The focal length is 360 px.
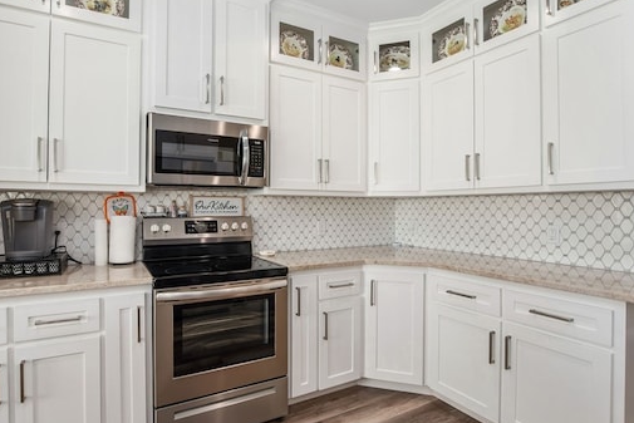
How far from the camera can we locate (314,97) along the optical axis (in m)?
2.72

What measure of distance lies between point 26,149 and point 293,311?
5.69 ft

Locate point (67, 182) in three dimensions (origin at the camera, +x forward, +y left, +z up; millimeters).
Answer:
(1863, 1356, 157)

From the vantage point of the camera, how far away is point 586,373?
1753 millimetres

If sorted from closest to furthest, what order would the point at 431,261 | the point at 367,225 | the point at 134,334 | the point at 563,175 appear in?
1. the point at 134,334
2. the point at 563,175
3. the point at 431,261
4. the point at 367,225

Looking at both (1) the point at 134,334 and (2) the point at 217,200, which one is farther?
(2) the point at 217,200

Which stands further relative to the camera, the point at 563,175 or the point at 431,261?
the point at 431,261

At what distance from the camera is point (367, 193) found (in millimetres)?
2992

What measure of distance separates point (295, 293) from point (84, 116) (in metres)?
1.60

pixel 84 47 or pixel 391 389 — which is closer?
pixel 84 47

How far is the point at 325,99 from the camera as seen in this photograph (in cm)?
277

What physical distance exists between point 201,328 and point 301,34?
7.07 ft

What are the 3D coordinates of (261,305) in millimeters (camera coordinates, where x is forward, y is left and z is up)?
(2134, 334, -558)

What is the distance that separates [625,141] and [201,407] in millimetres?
2506

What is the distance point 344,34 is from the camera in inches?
113

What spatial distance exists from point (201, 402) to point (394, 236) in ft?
7.49

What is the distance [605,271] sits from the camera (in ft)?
7.08

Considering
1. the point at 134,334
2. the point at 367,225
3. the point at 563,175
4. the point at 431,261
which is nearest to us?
the point at 134,334

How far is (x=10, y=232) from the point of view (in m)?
1.77

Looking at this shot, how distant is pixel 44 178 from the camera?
1.80m

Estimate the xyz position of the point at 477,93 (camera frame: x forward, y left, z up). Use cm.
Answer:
(252, -106, 79)

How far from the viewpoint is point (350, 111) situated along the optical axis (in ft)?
9.51

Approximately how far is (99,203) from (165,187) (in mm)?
410
